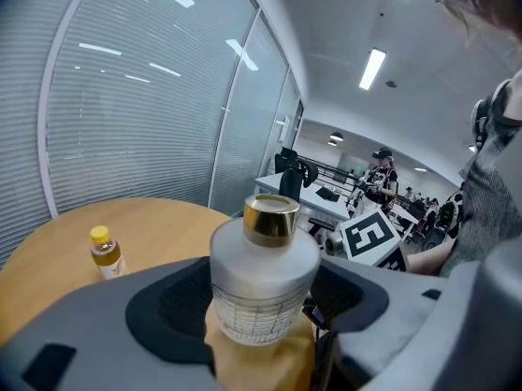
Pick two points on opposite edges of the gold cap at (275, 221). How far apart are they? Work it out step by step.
Real size ≈ 2.3 cm
Edge pixels: (244, 217), (294, 224)
Apparent size = √((294 - 244)² + (224 - 217)²) = 50 px
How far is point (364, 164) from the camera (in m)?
3.873
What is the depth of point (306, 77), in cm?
248.4
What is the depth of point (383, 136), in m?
2.936
